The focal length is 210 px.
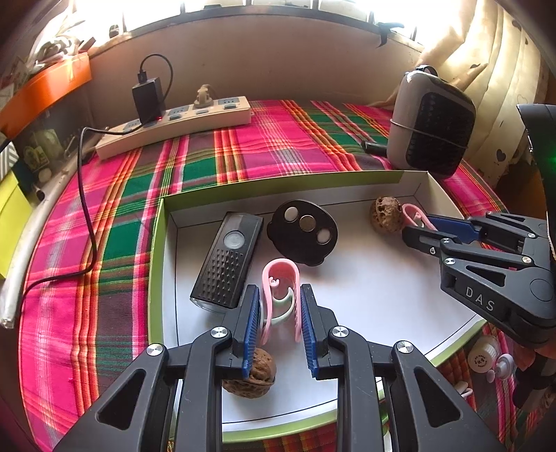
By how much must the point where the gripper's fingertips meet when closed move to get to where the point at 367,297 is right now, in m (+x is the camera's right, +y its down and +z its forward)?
(0.061, 0.006, 0.001)

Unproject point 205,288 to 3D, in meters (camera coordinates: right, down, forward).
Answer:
(-0.038, 0.028, 0.107)

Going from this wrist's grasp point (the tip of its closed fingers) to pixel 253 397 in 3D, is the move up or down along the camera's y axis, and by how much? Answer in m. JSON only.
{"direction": "down", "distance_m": 0.040}

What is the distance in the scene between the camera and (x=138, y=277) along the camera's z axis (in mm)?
133

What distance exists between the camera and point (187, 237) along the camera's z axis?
152 mm

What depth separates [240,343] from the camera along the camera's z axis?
73 mm

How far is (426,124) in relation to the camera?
0.167m

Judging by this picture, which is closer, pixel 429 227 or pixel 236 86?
pixel 429 227

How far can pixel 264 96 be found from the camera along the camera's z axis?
0.397 meters

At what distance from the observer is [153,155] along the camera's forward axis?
23.3cm

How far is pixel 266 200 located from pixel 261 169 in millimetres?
65

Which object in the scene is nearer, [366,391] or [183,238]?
[366,391]

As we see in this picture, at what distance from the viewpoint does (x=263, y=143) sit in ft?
0.796

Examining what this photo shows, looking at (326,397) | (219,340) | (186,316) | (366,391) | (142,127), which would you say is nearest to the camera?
(366,391)

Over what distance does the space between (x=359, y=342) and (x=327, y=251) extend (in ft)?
0.243

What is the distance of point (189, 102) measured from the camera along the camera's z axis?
371 mm

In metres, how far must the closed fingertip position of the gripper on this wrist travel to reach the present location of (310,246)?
0.036

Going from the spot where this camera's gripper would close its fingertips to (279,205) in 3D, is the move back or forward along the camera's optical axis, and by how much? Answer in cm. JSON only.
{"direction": "forward", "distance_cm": 3.2}

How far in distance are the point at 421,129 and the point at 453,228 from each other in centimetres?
11.8

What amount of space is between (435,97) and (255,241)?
231 mm

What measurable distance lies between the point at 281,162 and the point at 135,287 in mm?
180

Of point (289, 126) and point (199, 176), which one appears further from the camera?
point (289, 126)

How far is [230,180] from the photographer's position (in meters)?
0.196

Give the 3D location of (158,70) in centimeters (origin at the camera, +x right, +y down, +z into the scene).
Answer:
(-25.0, -34.8, 29.5)

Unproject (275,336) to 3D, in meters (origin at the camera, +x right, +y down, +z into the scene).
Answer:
(-0.002, 0.058, 0.115)

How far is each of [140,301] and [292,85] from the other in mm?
477

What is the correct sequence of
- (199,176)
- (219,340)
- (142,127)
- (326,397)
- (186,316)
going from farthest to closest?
(142,127)
(199,176)
(186,316)
(326,397)
(219,340)
